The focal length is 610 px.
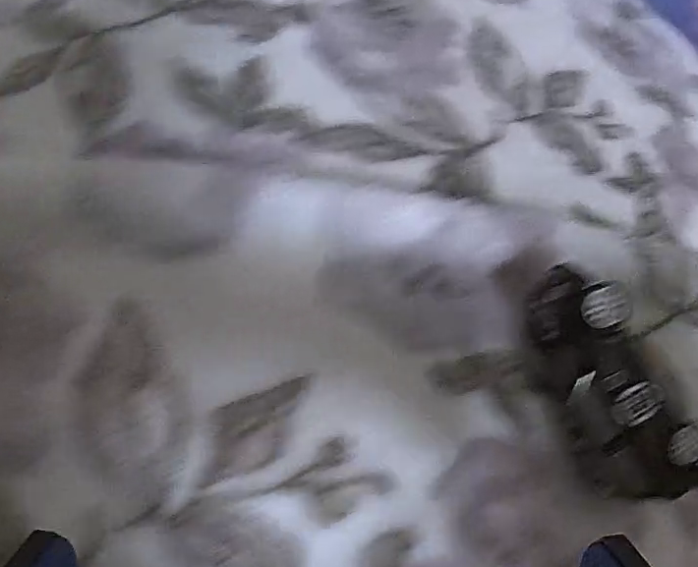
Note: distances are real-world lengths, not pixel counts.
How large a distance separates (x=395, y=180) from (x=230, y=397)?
0.273 ft

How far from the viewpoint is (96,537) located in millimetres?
117

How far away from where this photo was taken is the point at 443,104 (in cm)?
20.2

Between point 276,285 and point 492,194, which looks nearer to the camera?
point 276,285

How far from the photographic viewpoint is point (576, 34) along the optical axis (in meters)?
0.251

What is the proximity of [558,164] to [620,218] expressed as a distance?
30 millimetres

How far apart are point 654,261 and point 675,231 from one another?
4.1 centimetres

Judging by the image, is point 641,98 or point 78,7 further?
point 641,98

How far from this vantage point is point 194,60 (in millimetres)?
180

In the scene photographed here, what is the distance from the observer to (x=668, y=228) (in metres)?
0.212

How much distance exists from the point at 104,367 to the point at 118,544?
0.042 m

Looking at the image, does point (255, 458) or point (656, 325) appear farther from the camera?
point (656, 325)

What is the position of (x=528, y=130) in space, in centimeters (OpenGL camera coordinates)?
(6.5, 5.7, -21.0)

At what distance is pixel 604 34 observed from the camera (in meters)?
0.260

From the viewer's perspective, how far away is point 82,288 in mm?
139

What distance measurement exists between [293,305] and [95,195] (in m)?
0.060

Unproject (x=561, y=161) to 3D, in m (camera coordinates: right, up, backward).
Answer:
(0.077, 0.046, -0.208)

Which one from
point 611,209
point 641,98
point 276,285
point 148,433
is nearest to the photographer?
point 148,433

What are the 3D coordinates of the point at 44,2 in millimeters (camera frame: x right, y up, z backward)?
(-104, 102, -176)

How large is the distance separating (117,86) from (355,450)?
0.127 m

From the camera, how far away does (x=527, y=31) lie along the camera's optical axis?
238 mm

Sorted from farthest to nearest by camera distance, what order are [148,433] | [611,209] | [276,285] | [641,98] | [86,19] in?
[641,98] → [611,209] → [86,19] → [276,285] → [148,433]

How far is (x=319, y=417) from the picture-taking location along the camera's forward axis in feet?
0.475
